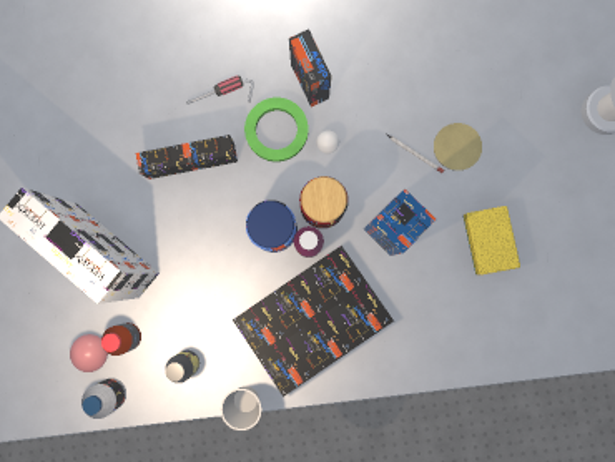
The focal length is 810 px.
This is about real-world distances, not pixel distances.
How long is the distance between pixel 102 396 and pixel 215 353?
0.716 feet

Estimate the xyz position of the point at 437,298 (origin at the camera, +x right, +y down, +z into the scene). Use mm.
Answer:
(230, 119, 1463)

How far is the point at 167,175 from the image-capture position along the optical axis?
146.7cm

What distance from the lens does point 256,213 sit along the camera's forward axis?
1.33 m

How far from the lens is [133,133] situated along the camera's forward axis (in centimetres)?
148.0

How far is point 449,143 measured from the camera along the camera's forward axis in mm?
1473

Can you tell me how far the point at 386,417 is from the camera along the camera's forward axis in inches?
91.90

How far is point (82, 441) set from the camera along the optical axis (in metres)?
2.33

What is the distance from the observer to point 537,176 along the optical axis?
1.47 m

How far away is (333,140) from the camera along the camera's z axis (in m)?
1.44

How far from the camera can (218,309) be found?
1462 millimetres

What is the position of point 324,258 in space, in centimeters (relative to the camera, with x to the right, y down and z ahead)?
(3.0, 4.8, 144.0)

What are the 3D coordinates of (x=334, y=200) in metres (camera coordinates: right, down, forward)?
(0.044, -0.051, 1.324)

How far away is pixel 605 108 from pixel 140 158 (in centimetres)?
80.3
